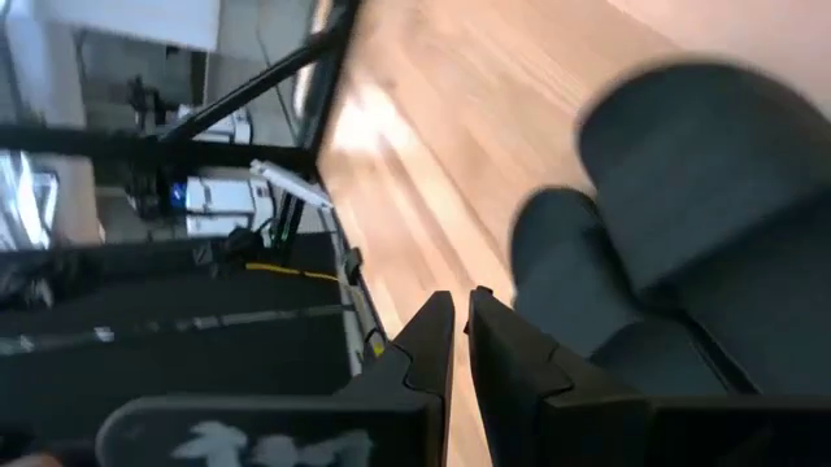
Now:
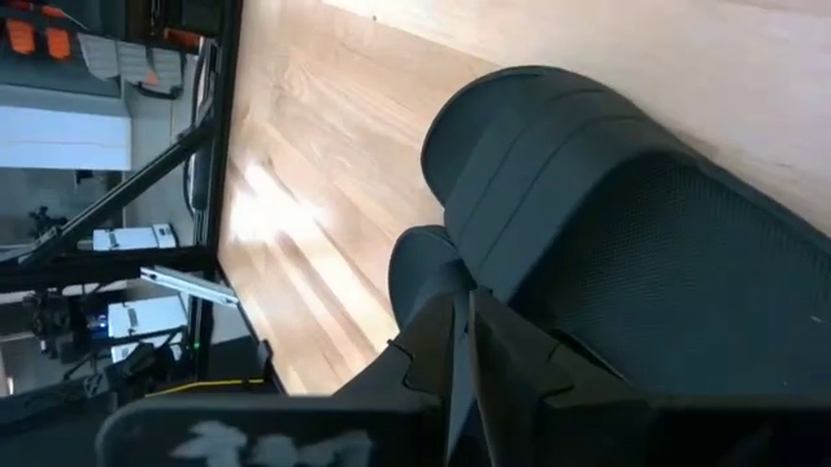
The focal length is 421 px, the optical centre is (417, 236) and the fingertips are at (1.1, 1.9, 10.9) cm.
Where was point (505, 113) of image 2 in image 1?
[695, 107]
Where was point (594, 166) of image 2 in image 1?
[791, 185]
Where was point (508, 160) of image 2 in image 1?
[691, 157]
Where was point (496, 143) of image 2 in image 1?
[679, 136]
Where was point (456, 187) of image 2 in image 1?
[617, 168]
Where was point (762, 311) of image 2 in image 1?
out of view
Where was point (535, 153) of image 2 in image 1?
[724, 158]
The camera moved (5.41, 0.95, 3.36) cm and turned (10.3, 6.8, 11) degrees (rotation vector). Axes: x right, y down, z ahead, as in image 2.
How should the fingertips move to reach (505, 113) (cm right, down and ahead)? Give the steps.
Match in image 1: (695, 107)
Lens distortion: small
Corrected for the turn = (695, 107) rotated by (-10.3, -6.8, -11) degrees = (599, 151)
Shift in x = 599 − 505 = 94 px
Pixels from centre = 599 − 417 = 182 px
Depth = (focal length × move right − pixels from centre × move ahead) / shift = (421 × 5.41 − 182 × 3.36) / 94 = (2277.61 − 611.52) / 94 = 1666.09 / 94 = 17.7 cm
Right of the camera = (x − centre x) × depth / focal length = (505 − 417) × 17.7 / 421 = 3.7 cm
Down from the camera = (y − centre y) × depth / focal length = (113 − 236) × 17.7 / 421 = -5.2 cm
From the fingertips = (right, down, depth) − fingertips = (3.7, -5.2, 17.7) − (1.1, 1.9, 10.9) = (2.6, -7.1, 6.8) cm
Between the fingers? no
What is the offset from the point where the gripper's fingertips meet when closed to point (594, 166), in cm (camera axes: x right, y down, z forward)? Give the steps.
Match in image 1: (791, 185)
Lens distortion: small
Corrected for the turn = (791, 185) rotated by (-10.3, -6.8, -11) degrees = (697, 203)
Shift in x = 697 − 594 = 103 px
Pixels from centre = 697 − 417 = 280 px
Depth = (focal length × move right − pixels from centre × move ahead) / shift = (421 × 5.41 − 280 × 3.36) / 103 = (2277.61 − 940.8) / 103 = 1336.81 / 103 = 13.0 cm
Right of the camera = (x − centre x) × depth / focal length = (594 − 417) × 13.0 / 421 = 5.5 cm
Down from the camera = (y − centre y) × depth / focal length = (166 − 236) × 13.0 / 421 = -2.2 cm
From the fingertips = (right, down, depth) − fingertips = (5.5, -2.2, 13.0) − (1.1, 1.9, 10.9) = (4.4, -4.1, 2.1) cm
Between the fingers? no
